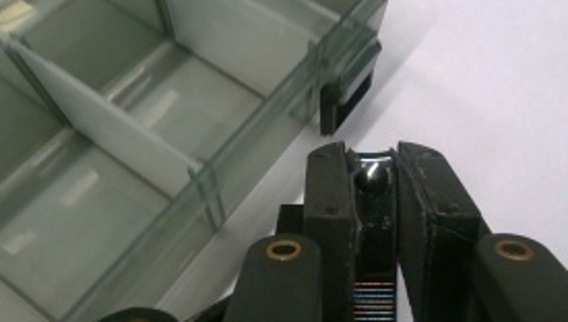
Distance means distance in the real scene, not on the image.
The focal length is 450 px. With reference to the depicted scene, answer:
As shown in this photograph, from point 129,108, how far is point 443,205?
0.12 meters

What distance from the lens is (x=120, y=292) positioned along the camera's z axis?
101mm

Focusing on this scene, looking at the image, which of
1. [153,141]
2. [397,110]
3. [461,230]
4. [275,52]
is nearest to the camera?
[461,230]

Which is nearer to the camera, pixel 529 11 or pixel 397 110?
pixel 397 110

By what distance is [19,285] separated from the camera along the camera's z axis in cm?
13.4

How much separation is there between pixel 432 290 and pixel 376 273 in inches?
0.52

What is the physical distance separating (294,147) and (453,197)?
0.08 m

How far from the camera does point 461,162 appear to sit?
6.06 inches

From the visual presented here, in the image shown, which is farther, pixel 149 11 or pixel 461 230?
pixel 149 11

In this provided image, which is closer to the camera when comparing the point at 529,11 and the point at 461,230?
the point at 461,230

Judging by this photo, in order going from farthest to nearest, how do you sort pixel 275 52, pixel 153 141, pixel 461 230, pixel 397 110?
pixel 397 110
pixel 275 52
pixel 153 141
pixel 461 230

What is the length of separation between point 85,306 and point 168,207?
25mm

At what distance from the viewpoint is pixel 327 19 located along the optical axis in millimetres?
182

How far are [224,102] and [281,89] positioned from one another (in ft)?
0.17

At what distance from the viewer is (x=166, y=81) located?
167 millimetres

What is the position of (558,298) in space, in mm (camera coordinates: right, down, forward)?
(38, 19, 58)

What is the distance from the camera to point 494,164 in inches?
6.05

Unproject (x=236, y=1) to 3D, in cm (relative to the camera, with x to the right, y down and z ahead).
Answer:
(-1.3, -4.6, 13.2)

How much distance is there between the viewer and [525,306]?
57mm

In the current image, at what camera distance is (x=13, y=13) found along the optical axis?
0.18 metres

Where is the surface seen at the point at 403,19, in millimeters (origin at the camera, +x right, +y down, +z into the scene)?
(50, -59, 184)

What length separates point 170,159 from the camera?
112mm
